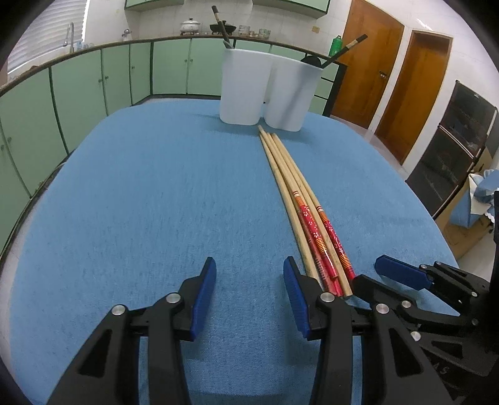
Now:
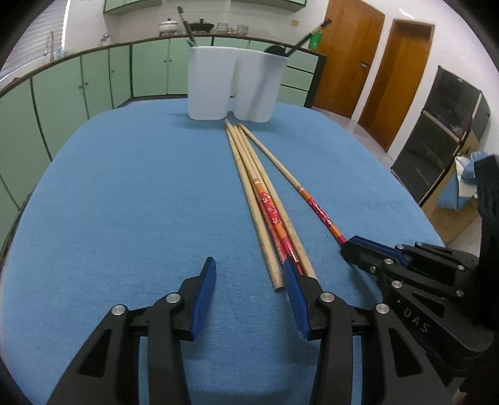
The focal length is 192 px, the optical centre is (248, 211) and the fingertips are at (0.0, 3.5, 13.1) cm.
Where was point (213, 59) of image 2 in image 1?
[250, 63]
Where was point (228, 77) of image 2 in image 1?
[263, 83]
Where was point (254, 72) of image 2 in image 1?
[288, 80]
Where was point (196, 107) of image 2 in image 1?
[229, 111]
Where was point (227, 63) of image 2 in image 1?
[263, 68]
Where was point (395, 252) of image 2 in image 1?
[421, 272]
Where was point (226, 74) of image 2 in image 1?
[261, 80]
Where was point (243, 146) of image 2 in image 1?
[279, 155]
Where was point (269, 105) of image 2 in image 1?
[301, 115]
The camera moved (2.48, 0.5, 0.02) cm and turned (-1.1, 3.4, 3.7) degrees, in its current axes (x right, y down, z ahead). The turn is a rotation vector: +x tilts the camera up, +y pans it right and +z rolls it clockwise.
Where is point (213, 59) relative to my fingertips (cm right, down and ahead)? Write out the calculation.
Match in image 1: (250, 63)
Lens distortion: too large to triangulate
Estimated depth ≈ 19.3 cm
Right of the camera ≈ -4.7 cm
Down from the camera ≈ -20.5 cm
From the fingertips = (right, down, depth) - fingertips = (-4.7, -20.5, 19.3) - (0.0, 3.5, 13.1) = (-4.7, -24.0, 6.2) cm
Is that point where the fingertips would close? no
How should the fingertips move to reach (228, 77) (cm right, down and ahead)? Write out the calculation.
Match in image 1: (263, 83)
Lens distortion: too large to triangulate
Estimated depth ≈ 22.5 cm
Right of the camera ≈ -2.9 cm
Down from the camera ≈ -19.3 cm
From the fingertips = (right, down, depth) - fingertips = (-2.9, -19.3, 22.5) - (0.0, 3.5, 13.1) = (-2.9, -22.8, 9.4) cm
Is that point where the fingertips would close? no
